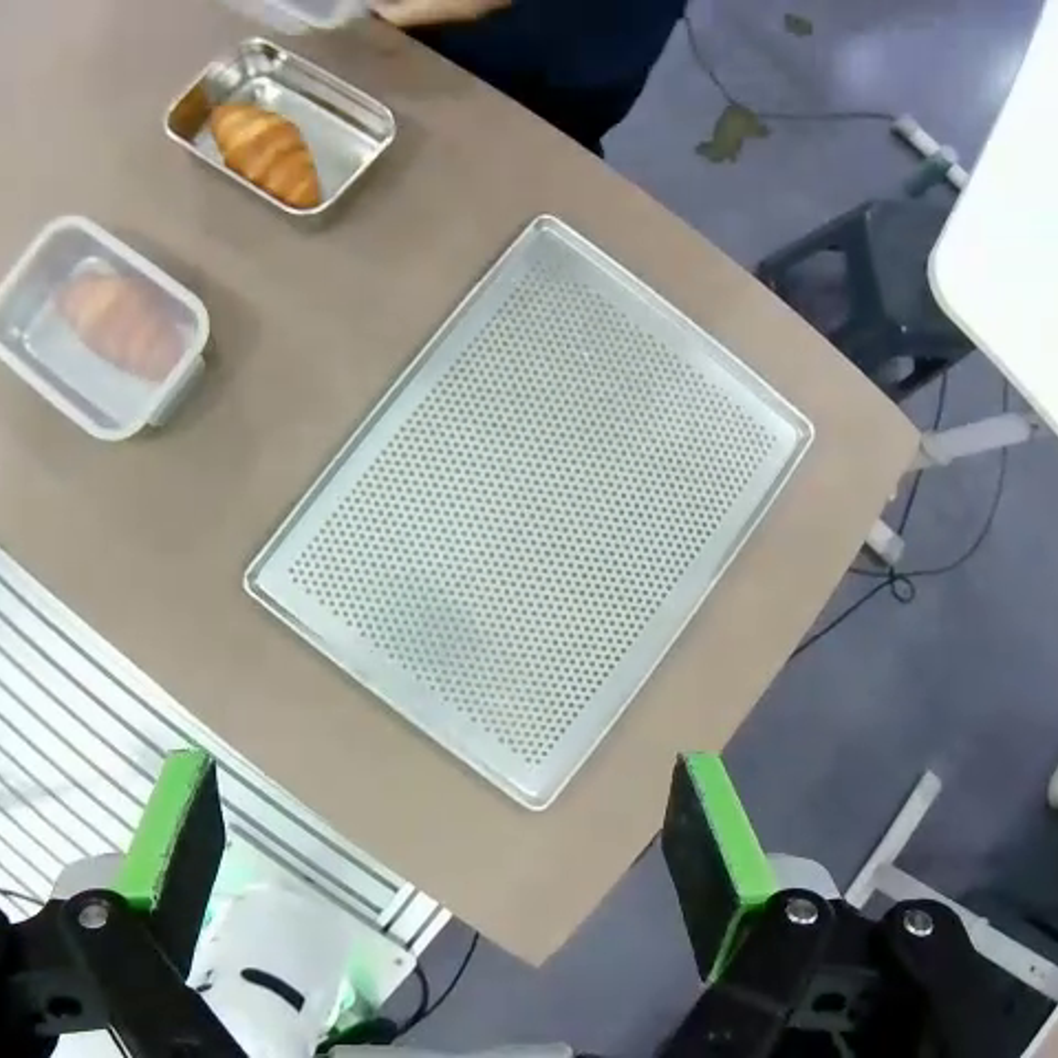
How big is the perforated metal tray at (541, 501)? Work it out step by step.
Real size ≈ 40.7 cm
Edges: (387, 701), (686, 319)
Apparent size = sqrt((686 - 387)^2 + (701 - 319)^2) = 485 px
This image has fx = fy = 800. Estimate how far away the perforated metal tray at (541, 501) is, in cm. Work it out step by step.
Distance = focal length * real size / apparent size = 800 * 40.7 / 485 = 67.1 cm
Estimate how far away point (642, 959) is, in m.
1.499
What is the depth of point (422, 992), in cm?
147.6
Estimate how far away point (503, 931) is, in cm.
62.5
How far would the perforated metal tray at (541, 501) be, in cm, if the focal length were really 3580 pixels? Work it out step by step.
Distance = focal length * real size / apparent size = 3580 * 40.7 / 485 = 300.4 cm
